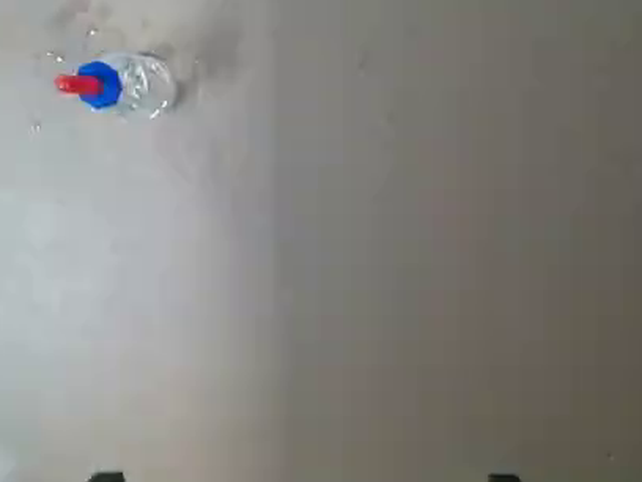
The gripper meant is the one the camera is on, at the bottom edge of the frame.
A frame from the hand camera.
Input: Please report the up or down distance, in the wrist camera image, between the gripper's pointing line and the blue collar near [101, 85]. (Unit: mm) Just the number. Use signs: + is up.
Output: 158
Input: Does the blue collar near [101, 85] appear on the left or right relative to the tool tip?
Output: left
Input: Moving forward 200 mm along where it's aimed, does the hand stay short of the blue collar near [101, 85]? Reply YES or NO.
Output: YES
